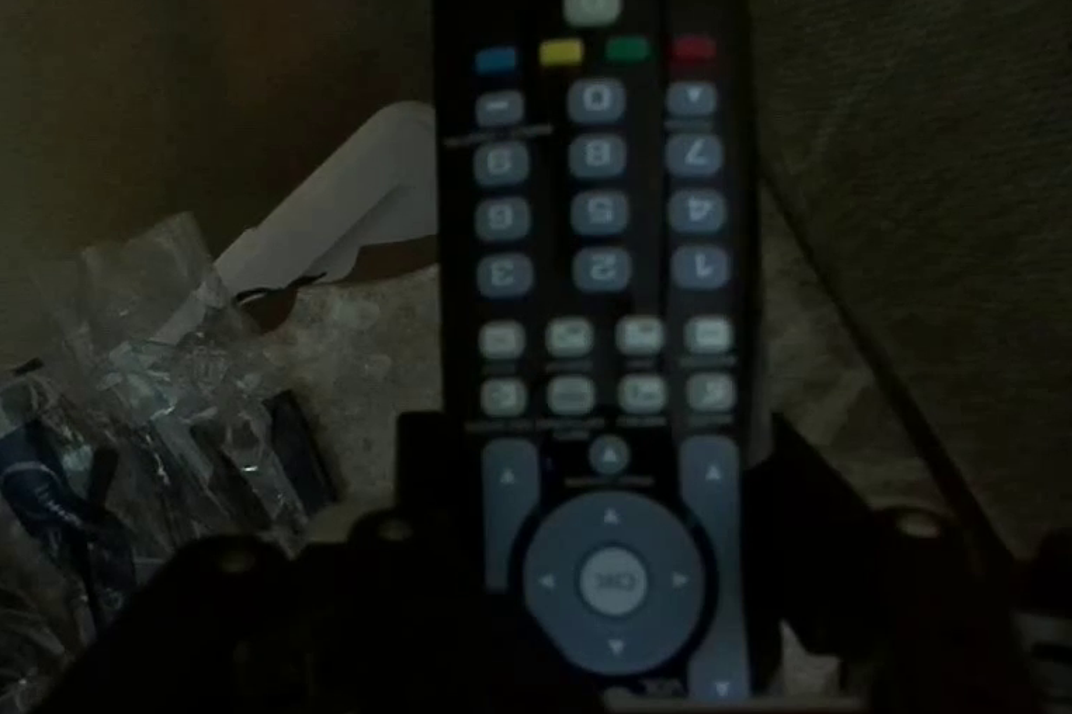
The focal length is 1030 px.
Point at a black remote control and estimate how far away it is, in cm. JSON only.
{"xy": [592, 52], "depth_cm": 15.0}
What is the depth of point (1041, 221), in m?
0.274
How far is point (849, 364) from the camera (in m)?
0.384
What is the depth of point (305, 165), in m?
0.971
